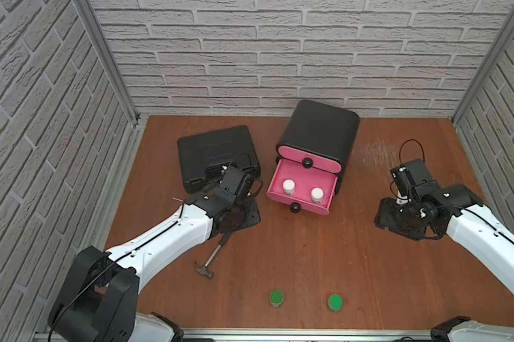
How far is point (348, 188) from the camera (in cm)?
103.8
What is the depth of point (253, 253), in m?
0.91
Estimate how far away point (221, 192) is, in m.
0.69
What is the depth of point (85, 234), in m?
0.98
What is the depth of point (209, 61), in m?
1.09
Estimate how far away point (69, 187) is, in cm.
89.3
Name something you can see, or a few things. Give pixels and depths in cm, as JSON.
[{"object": "black plastic tool case", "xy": [196, 154], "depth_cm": 105.6}]
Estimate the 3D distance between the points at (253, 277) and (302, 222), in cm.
20.5
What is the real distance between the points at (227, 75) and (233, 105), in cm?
13.5
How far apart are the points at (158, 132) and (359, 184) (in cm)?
70.9
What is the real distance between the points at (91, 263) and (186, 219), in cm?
16.1
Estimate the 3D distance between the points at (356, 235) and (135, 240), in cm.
62.6
